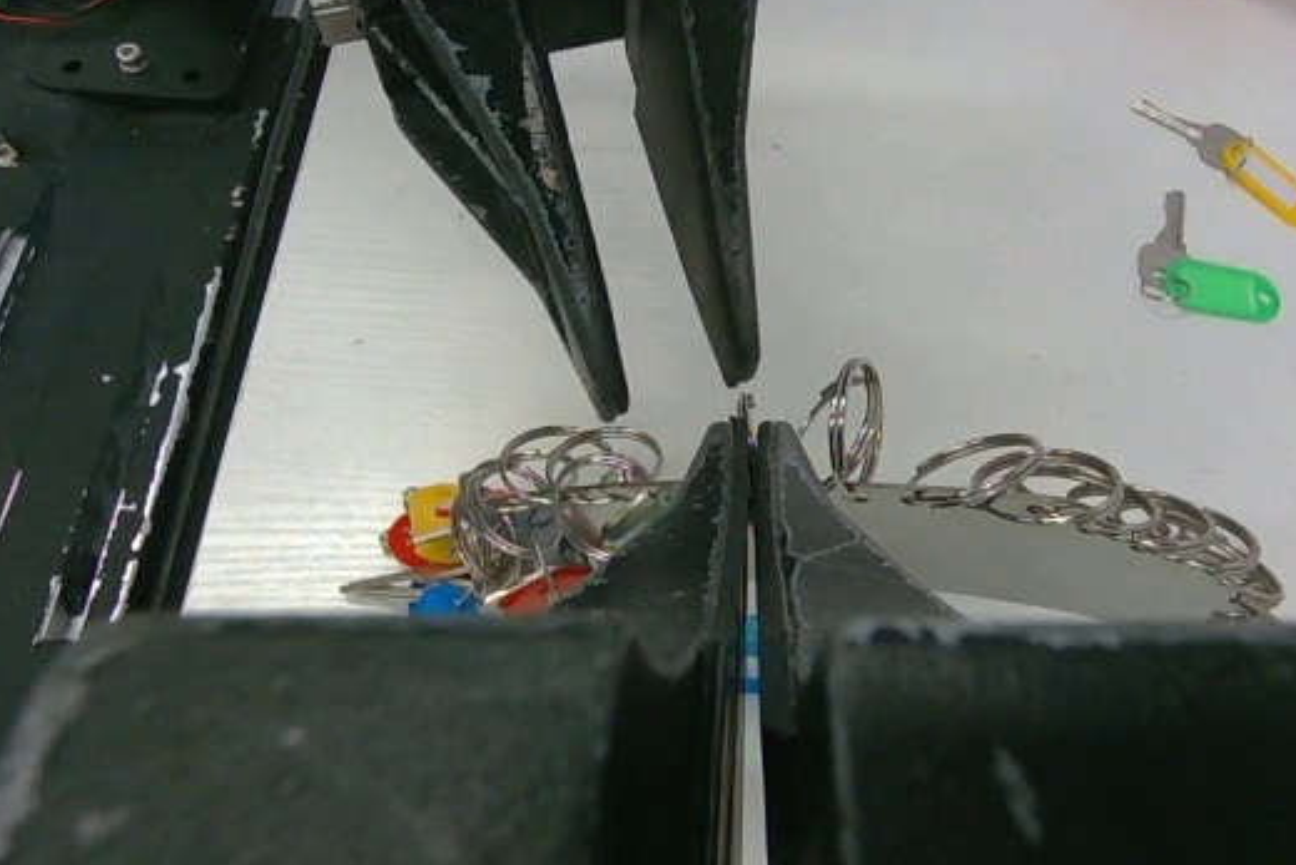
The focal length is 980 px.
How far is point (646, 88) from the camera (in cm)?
17.8
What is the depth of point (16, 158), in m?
0.324
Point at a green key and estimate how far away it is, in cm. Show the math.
Location: (1224, 290)
Edge pixels: (1165, 279), (1280, 302)
Size in pixels = sqrt((1280 - 1165)**2 + (302 - 279)**2) = 117 px
Real size ~ 4.8 cm
Distance = focal length * real size / size in pixels = 980 * 4.8 / 117 = 40.2 cm
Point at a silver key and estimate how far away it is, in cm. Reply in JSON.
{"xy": [1162, 250], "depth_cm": 38.2}
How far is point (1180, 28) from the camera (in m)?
0.451
